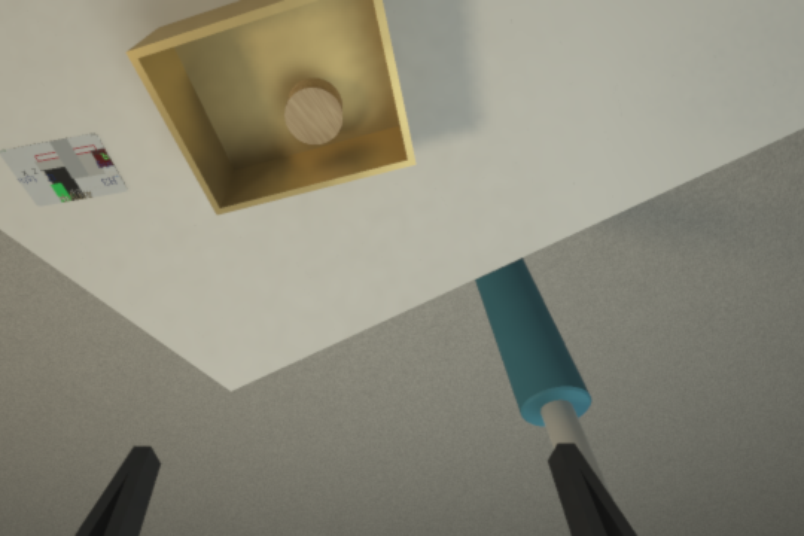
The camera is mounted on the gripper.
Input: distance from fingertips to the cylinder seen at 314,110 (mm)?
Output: approx. 271 millimetres
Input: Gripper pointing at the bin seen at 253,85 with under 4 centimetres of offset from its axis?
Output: no
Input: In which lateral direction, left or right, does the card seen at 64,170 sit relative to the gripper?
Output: left
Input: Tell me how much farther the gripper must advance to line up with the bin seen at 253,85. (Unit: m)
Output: approx. 0.291 metres
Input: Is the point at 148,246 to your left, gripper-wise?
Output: yes
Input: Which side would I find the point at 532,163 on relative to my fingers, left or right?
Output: right
